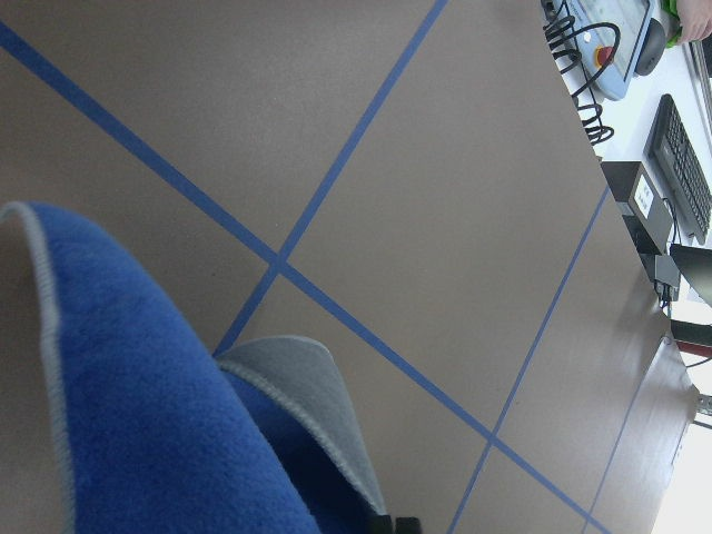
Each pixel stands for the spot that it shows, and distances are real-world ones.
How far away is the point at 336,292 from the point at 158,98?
0.659 ft

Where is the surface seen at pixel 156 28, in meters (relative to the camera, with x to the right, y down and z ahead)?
(-0.120, -0.145, 0.311)

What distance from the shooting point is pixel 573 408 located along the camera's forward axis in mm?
779

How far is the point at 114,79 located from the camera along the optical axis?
299 millimetres

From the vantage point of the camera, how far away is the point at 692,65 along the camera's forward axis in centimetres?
118.6

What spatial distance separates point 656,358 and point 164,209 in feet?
3.275

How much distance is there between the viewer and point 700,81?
123.2 cm

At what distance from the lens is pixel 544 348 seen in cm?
69.3

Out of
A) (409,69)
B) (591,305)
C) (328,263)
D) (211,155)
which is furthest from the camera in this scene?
(591,305)

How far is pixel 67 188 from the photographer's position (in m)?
0.292

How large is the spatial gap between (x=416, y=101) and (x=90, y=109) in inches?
10.84

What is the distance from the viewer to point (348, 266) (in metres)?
0.440

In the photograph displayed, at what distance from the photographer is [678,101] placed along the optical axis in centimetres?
114.9

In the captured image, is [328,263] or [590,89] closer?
[328,263]

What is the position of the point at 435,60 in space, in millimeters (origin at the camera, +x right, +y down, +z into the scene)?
(72, -192, 474)

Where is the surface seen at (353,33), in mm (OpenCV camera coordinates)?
(-3, -186, 409)

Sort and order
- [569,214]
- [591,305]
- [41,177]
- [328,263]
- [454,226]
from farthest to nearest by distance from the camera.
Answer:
[591,305] > [569,214] > [454,226] > [328,263] > [41,177]

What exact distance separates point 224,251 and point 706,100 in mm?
1396

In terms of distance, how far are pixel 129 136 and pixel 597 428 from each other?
839 millimetres

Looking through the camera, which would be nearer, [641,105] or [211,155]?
[211,155]

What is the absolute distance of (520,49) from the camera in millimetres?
559

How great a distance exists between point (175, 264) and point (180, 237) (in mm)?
18

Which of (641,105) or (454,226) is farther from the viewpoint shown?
(641,105)
